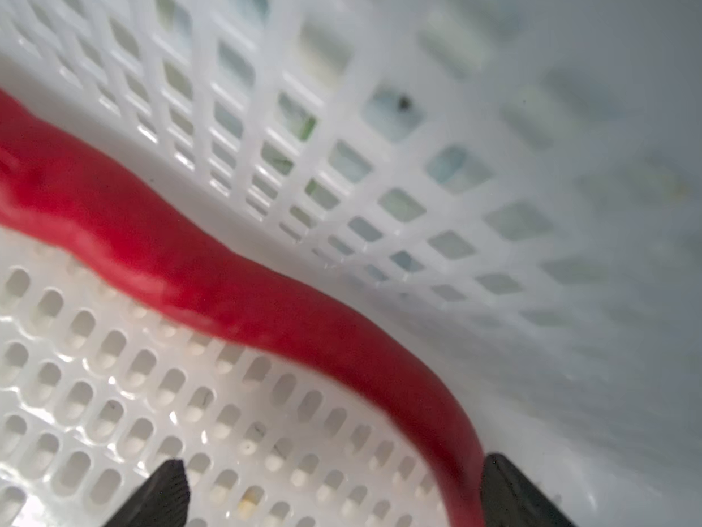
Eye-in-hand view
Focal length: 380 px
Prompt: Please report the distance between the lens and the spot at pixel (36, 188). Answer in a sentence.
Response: In camera coordinates, the spot at pixel (36, 188) has a depth of 7.8 cm.

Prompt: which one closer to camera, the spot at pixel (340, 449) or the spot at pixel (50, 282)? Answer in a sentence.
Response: Checking the spot at pixel (340, 449) against the spot at pixel (50, 282), the one with less depth is the spot at pixel (50, 282).

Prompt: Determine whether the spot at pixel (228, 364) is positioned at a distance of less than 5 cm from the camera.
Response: no

